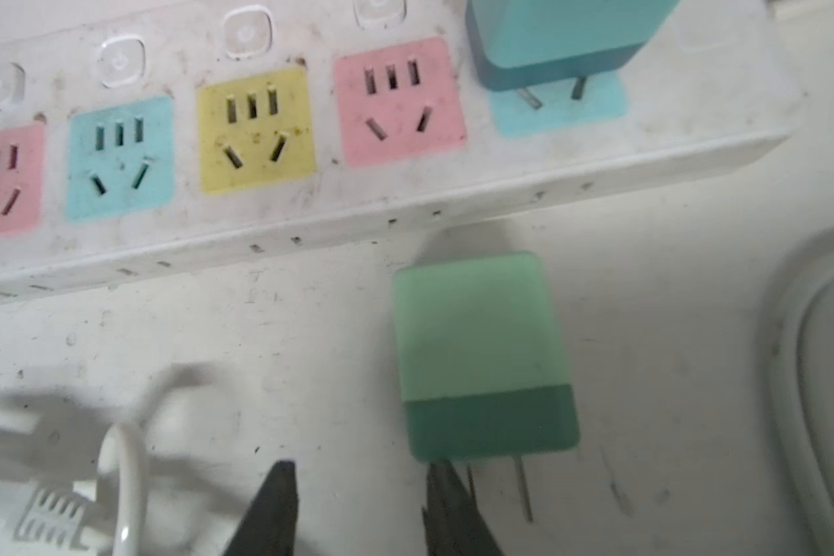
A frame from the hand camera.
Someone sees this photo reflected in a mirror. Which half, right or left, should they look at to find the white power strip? left
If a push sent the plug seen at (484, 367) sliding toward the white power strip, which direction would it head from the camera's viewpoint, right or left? right
